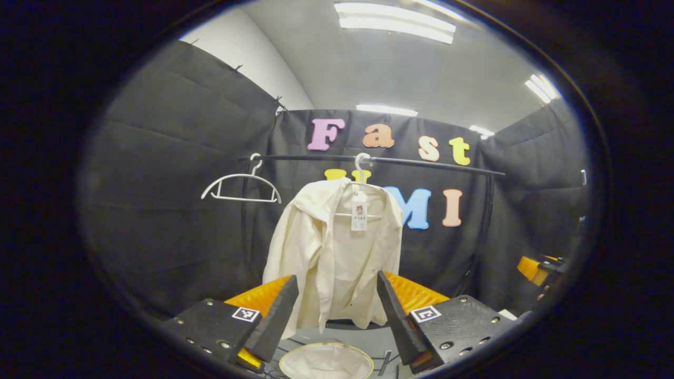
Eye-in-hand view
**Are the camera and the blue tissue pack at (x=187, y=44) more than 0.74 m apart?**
I'd need a view that shows the blue tissue pack, and this one doesn't.

**How much distance lies between the surface at (x=351, y=158) and the black rail at (x=432, y=165), point to point, in m? A rough figure will do.**
About 0.25 m

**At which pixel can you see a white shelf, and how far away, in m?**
I can't see the white shelf here.

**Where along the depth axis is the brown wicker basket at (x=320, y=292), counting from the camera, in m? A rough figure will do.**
I don't see the brown wicker basket anywhere in the frame.

**Need the closer of the surface at (x=313, y=186) and the surface at (x=254, y=195) to the camera.**
The surface at (x=313, y=186)

**The surface at (x=370, y=210) is how far from the camera, in m? A rough figure will do.**
About 0.53 m

